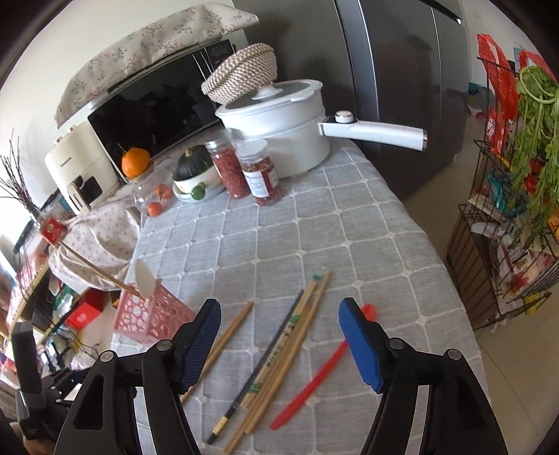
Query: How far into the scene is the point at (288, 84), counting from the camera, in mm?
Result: The point at (288, 84) sits about 389 millimeters away.
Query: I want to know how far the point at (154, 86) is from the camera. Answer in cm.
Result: It's about 37.7 centimeters away.
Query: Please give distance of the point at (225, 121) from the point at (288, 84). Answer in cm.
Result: Just about 17.4 centimeters.
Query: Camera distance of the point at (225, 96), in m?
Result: Roughly 0.347 meters.
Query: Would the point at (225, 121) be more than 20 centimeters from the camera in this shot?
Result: yes
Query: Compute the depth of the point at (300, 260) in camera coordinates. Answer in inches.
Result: The point at (300, 260) sits about 12.7 inches away.
